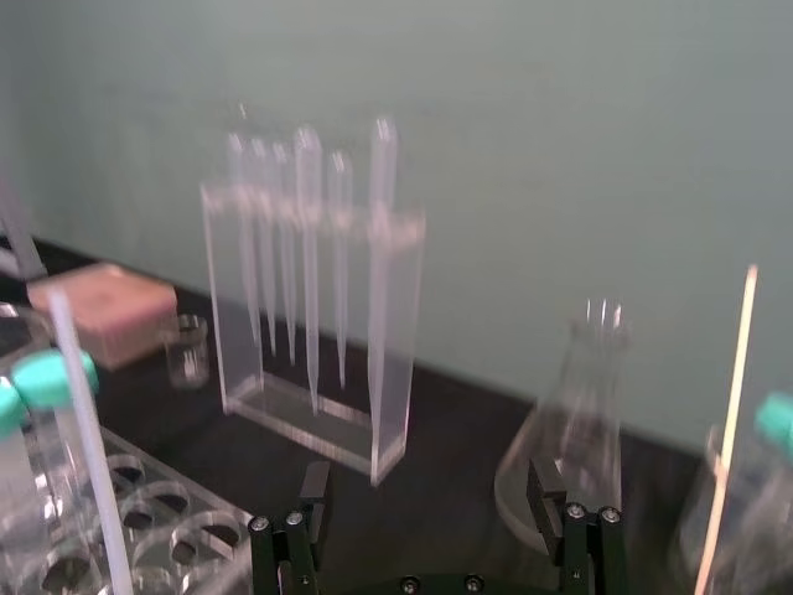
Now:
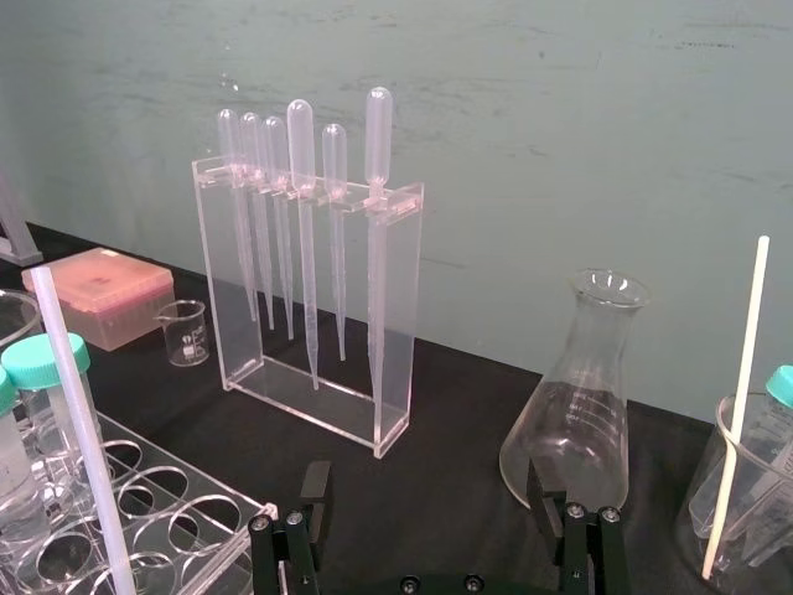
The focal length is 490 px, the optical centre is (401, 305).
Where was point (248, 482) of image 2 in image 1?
[247, 501]
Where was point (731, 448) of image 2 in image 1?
[722, 471]
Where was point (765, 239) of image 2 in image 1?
[753, 269]
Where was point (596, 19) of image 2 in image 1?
[593, 54]
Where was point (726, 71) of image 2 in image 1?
[718, 106]
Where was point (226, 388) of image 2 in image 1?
[225, 405]
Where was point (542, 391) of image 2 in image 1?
[537, 414]
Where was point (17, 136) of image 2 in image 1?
[26, 152]
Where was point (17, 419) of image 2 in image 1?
[24, 435]
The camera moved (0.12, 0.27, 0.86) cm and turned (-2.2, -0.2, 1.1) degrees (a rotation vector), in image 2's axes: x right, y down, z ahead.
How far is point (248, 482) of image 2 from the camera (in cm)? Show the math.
Same point in image 1: (247, 501)
Lens distortion: small
Without the rotation = (247, 501) rotated by (2.2, 0.2, -1.1) degrees = (255, 482)
Shift in x = 255 − 248 = 7 px, too small to triangulate
Estimated depth ≈ 32.9 cm
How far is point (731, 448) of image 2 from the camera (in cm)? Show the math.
Same point in image 1: (722, 471)
Lens distortion: small
Without the rotation = (722, 471) rotated by (2.2, 0.2, -1.1) degrees = (724, 445)
Shift in x = 724 − 731 = -7 px, too small to triangulate
Estimated depth ≈ 25.8 cm
